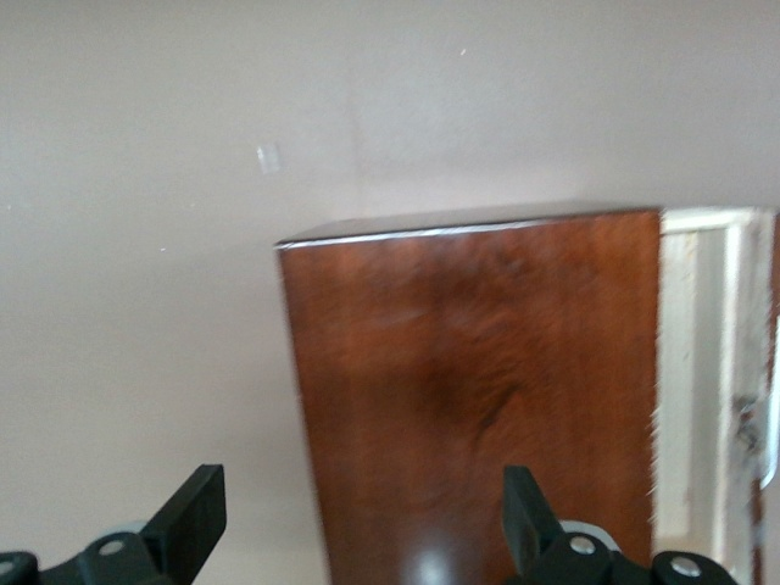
1. how far should the hand go to the side and up or down to be in front of the glossy dark mahogany box @ 472,344
Report lengths in millimeters. Roughly is fine. Digits only. Count right and down as positive.
65, -15
2. How far does the hand have to reach forward to get level with the glossy dark mahogany box @ 472,344? Report lengths in millimeters. Roughly is fine. Digits only.
167
